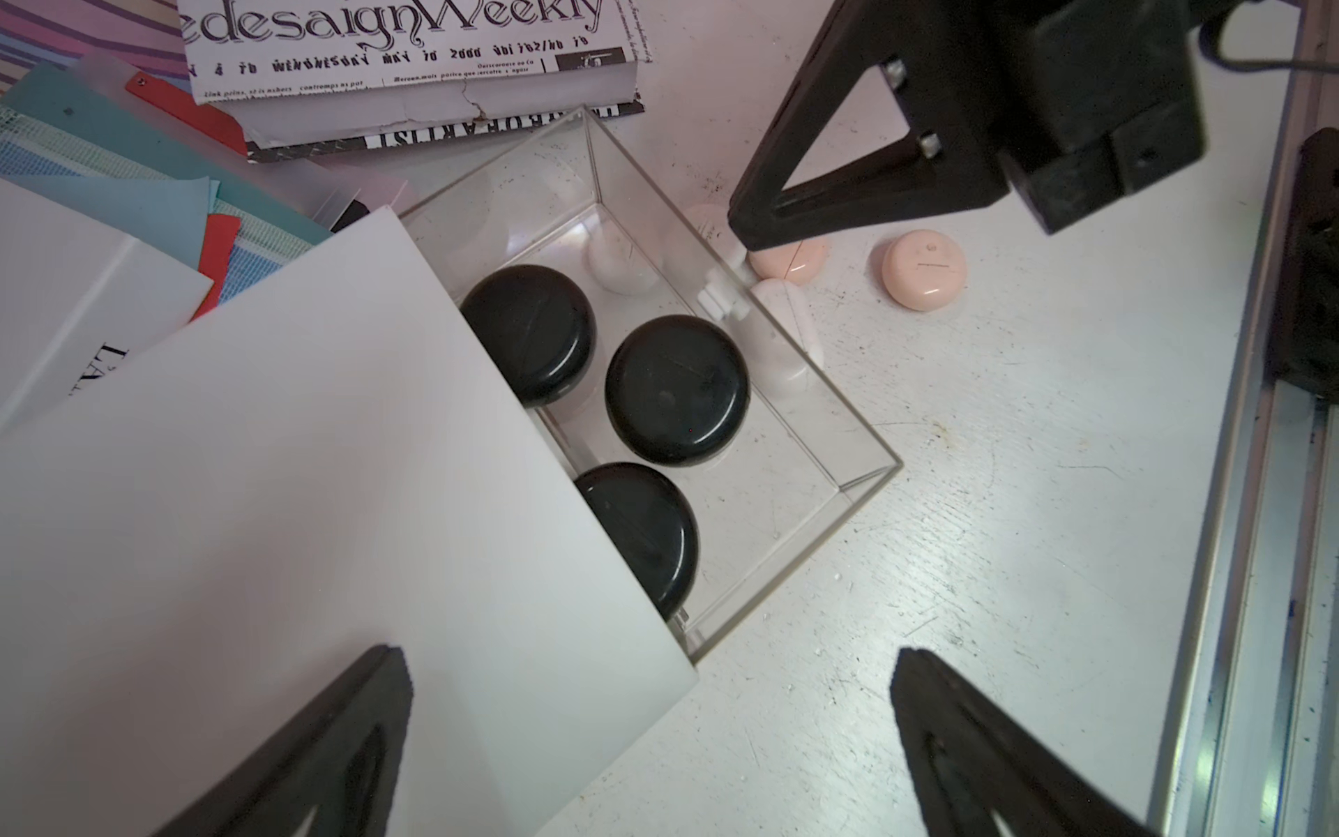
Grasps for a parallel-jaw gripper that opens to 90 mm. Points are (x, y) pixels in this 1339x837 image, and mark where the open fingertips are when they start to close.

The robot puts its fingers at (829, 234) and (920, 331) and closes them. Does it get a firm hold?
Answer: No

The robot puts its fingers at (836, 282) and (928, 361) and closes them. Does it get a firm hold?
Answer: No

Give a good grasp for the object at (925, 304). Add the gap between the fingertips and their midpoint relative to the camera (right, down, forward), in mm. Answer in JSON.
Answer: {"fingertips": [[871, 243], [965, 314]], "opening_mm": 71, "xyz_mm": [155, -78, 295]}

